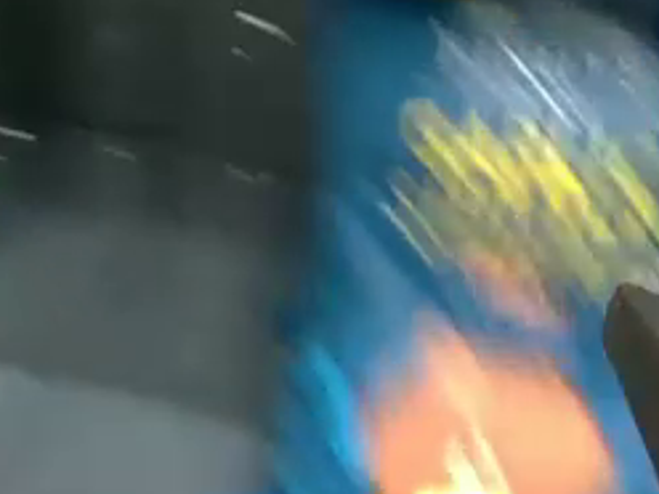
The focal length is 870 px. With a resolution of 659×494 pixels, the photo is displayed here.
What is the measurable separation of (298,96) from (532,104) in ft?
0.68

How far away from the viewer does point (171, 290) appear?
0.51 meters

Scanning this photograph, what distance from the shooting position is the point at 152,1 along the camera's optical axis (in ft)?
1.61

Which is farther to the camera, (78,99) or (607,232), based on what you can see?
(78,99)

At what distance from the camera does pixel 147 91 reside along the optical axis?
1.723 ft

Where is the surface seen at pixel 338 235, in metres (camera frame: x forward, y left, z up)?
(0.341, -0.003, 0.005)

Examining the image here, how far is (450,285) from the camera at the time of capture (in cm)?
33.5

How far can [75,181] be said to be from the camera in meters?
0.57

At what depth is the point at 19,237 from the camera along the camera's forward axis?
53.5 centimetres

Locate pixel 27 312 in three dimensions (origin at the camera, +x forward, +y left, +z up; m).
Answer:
(0.479, 0.170, -0.036)

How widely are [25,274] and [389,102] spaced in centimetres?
27.3

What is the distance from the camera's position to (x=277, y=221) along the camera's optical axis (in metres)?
0.56

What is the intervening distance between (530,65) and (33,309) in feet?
0.97

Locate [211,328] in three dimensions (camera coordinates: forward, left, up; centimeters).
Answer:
(48.9, 6.7, -4.5)

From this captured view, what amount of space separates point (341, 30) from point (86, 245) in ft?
0.87

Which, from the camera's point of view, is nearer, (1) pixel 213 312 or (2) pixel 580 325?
(2) pixel 580 325

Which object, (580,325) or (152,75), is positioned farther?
(152,75)

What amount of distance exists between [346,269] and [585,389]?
0.319 feet

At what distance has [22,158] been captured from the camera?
578 mm

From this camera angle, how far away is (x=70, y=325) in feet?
1.55

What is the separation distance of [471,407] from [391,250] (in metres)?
0.07
